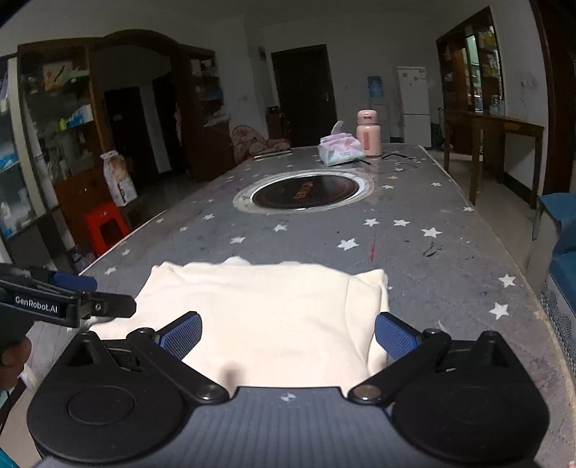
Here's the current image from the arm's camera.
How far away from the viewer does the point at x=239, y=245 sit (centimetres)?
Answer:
39.2 cm
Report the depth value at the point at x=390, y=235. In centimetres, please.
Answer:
35.0 cm
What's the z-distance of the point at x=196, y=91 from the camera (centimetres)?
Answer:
324.8 cm
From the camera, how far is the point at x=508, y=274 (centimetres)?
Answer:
23.2 cm
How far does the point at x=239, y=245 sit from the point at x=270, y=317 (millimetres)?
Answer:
191 mm
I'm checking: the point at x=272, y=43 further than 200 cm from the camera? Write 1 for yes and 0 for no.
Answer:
1
